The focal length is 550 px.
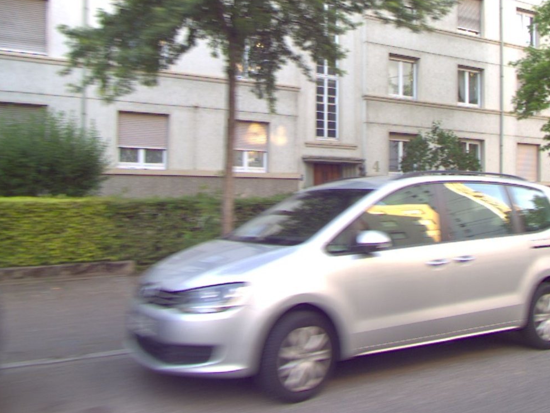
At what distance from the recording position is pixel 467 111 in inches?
919

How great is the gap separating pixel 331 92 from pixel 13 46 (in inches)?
428

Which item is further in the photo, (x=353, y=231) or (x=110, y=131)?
(x=110, y=131)

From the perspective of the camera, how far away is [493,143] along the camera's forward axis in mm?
24172

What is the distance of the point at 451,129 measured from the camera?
22985 mm

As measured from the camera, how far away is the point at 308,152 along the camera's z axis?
19.9m

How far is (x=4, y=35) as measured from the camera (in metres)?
15.2

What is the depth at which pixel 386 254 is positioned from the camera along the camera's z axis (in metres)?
4.50

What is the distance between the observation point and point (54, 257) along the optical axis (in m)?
9.20

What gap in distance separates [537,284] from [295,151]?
574 inches

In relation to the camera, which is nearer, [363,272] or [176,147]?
[363,272]

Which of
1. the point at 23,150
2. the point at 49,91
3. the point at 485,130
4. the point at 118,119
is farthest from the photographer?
the point at 485,130

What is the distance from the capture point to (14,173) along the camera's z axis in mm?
11355

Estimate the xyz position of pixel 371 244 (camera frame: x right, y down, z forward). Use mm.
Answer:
(756, 285, 4302)

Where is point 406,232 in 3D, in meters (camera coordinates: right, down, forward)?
(1.24, 0.23, 5.14)

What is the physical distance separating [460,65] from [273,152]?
9973mm

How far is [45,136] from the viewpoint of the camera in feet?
39.5

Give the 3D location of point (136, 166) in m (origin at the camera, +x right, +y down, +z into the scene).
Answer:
(-4.28, -1.21, 17.02)

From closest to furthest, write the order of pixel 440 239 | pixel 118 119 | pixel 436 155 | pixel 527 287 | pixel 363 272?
1. pixel 363 272
2. pixel 440 239
3. pixel 527 287
4. pixel 118 119
5. pixel 436 155

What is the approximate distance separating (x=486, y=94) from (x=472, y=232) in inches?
800

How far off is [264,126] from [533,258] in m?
14.3

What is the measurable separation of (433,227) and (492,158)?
2104 cm
